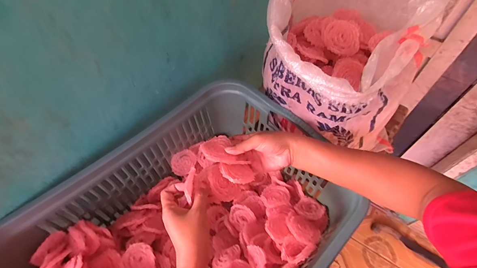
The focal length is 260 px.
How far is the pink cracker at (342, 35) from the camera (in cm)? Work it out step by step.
Edges: (321, 37), (360, 37)
Real span ≈ 7.3 cm
Span in pixels = 360 - 321 = 39 px
Depth = focal length * real span / span in pixels = 260 * 7.3 / 39 = 48.7 cm
